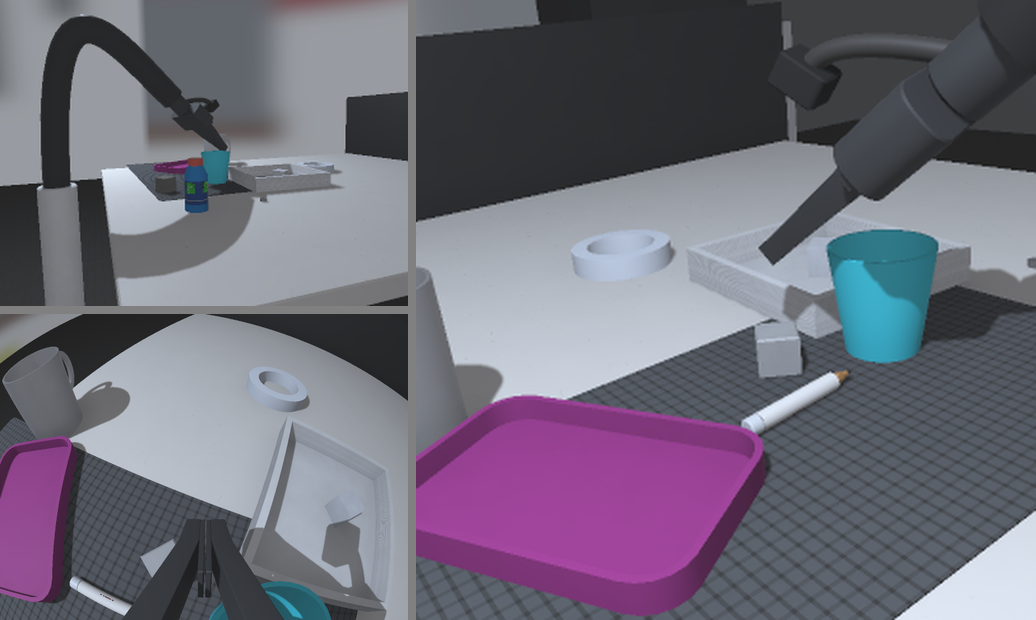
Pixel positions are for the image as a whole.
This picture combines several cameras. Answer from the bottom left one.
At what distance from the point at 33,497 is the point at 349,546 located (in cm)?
39.1

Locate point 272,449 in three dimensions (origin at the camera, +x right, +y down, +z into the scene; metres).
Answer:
(0.092, -0.023, 0.265)

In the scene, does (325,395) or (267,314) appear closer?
(325,395)

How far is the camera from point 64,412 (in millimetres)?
222

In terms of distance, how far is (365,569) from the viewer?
17.1 centimetres

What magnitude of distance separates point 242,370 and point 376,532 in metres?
0.373

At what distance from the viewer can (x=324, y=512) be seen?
213mm

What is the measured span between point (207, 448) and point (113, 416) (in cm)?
15.0

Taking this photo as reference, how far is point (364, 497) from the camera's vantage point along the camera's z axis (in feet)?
0.750

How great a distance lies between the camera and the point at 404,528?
20.6 centimetres

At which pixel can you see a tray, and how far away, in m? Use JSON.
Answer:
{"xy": [310, 528], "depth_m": 0.201}

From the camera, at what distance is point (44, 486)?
0.200 meters

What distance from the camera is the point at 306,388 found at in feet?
1.220

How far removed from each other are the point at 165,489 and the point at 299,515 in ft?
0.505

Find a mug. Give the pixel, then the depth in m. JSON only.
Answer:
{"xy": [45, 393], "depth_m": 0.182}

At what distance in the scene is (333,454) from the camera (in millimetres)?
255

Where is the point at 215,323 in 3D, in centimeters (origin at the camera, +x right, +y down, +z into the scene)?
(3.7, -48.1, 56.6)

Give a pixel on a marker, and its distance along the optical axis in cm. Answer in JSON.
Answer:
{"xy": [99, 596], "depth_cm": 13.9}

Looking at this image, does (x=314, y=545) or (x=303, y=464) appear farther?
(x=303, y=464)

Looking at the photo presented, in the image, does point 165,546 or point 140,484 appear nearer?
point 165,546
